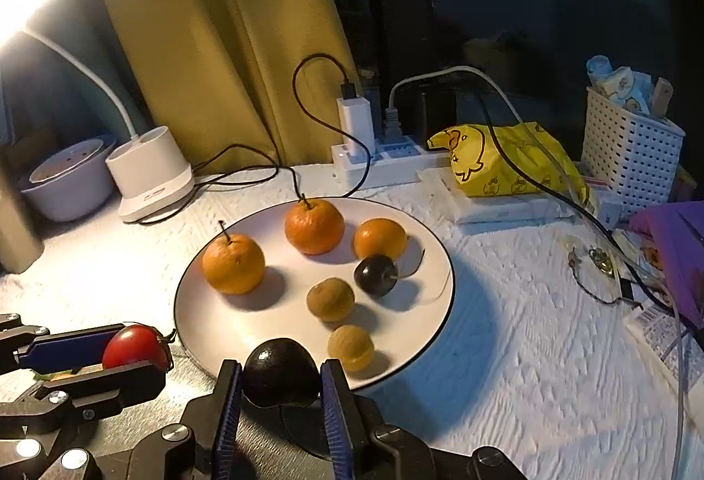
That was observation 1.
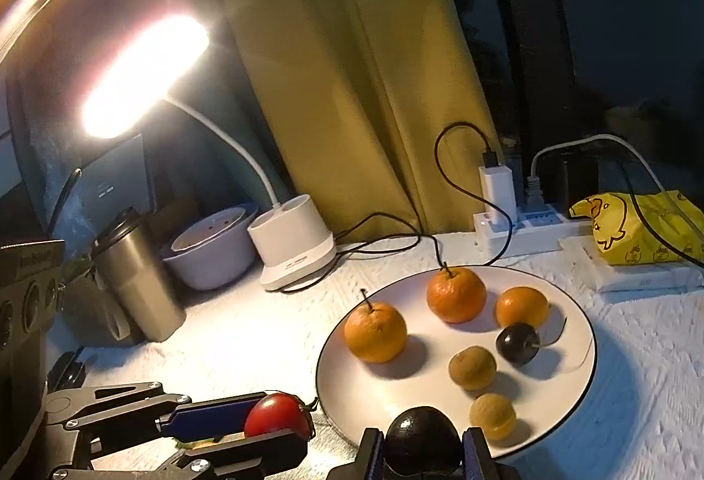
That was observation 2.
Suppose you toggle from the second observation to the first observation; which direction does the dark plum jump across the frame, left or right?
Left
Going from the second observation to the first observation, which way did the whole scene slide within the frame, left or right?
Left
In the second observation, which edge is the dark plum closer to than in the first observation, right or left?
Right
